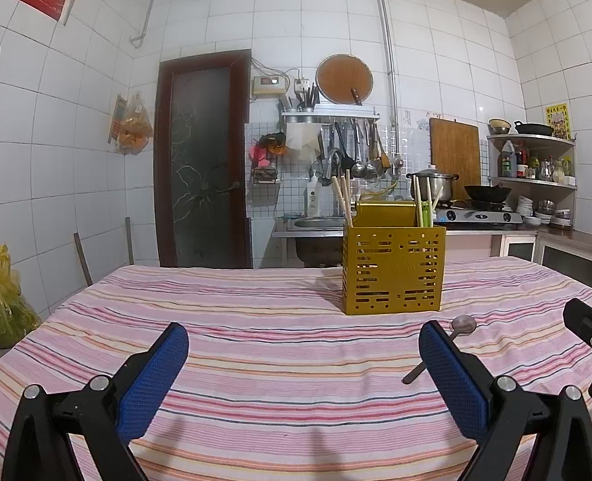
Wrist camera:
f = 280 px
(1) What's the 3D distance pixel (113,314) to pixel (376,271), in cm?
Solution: ~39.7 centimeters
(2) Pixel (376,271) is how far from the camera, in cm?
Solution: ~38.3 centimeters
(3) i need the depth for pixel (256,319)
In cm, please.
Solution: ~37.7 centimeters
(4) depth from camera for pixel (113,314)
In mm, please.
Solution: ~351 millimeters
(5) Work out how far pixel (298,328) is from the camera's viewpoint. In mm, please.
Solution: ~351 millimeters
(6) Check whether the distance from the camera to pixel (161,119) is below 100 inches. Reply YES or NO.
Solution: YES
